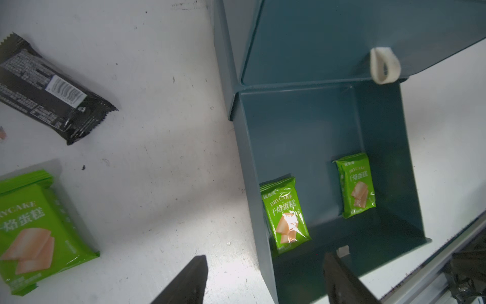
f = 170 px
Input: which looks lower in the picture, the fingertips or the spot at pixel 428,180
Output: the fingertips
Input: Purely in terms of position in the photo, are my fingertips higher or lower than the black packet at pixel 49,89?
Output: lower
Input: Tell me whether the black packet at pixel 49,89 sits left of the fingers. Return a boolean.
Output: true
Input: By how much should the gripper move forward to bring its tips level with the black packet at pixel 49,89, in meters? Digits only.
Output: 0.090
